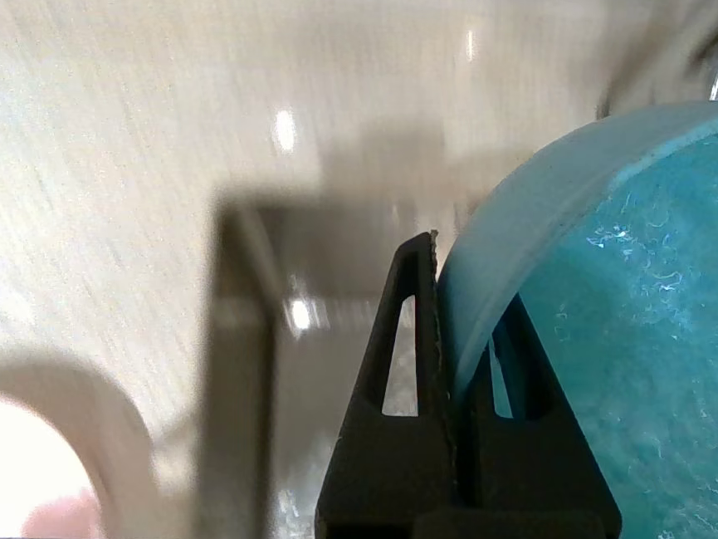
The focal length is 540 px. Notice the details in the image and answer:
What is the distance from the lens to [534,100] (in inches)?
13.49

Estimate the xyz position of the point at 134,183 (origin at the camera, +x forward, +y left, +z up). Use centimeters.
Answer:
(29.5, 11.9, 4.6)

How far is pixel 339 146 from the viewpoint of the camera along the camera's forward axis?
12.44 inches

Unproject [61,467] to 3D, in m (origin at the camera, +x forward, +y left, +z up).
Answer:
(0.250, 0.135, -0.091)

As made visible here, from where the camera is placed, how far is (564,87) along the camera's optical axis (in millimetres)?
348

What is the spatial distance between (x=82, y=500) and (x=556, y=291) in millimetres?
218

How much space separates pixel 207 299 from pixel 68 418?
8.5 centimetres

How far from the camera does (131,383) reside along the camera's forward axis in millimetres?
261

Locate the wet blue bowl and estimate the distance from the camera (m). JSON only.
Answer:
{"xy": [686, 303], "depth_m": 0.145}

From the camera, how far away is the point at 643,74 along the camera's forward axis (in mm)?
344

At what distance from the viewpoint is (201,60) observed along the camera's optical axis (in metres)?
0.325

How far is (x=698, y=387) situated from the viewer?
5.75 inches

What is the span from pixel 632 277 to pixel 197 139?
0.243 meters

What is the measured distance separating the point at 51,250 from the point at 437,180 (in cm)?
20.8

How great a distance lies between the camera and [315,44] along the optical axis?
0.337 meters

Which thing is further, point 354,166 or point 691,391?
point 354,166

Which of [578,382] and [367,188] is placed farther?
[367,188]

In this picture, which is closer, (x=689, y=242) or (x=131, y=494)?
(x=689, y=242)
